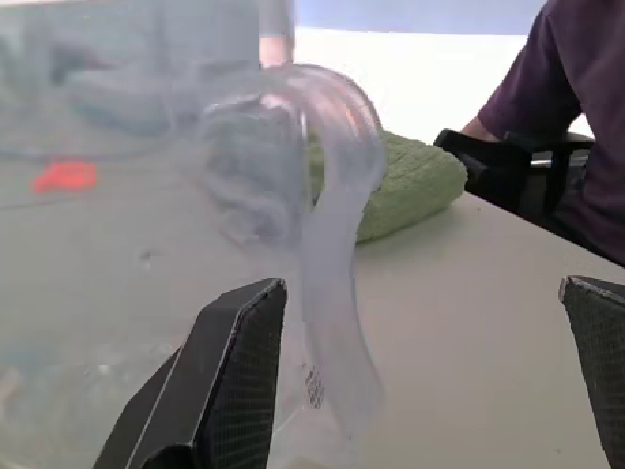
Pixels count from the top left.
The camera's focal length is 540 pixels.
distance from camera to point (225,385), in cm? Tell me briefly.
6.6 centimeters, roughly.

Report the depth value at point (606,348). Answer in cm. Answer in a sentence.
The depth is 8.2 centimeters.

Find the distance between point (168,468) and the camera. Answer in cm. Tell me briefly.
About 5.8 centimeters from the camera.

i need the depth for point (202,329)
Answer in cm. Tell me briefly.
7.4 centimeters, roughly.

